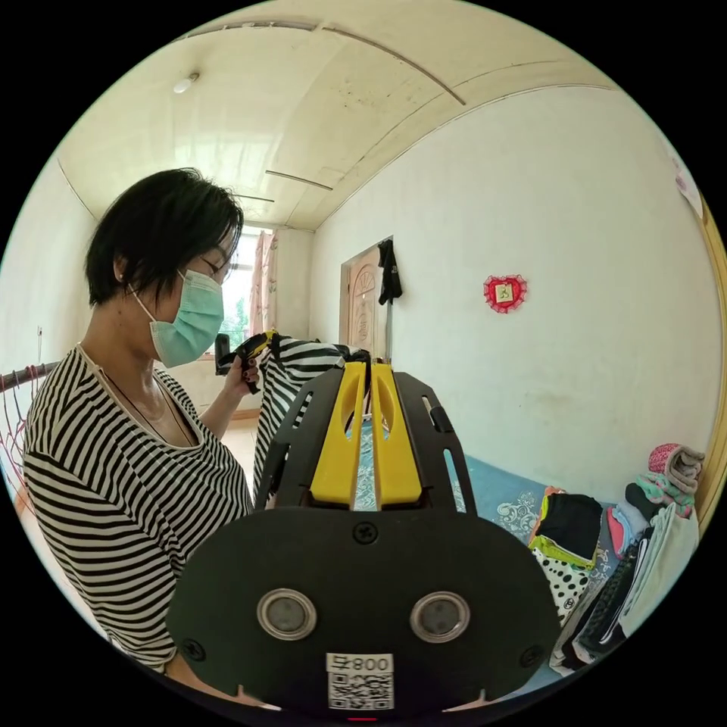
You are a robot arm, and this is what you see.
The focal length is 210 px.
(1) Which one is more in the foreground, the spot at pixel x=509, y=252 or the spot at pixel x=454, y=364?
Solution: Should be the spot at pixel x=509, y=252.
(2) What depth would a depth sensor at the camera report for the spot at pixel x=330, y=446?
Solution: 3 inches, roughly.
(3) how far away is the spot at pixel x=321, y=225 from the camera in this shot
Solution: Roughly 120 inches.
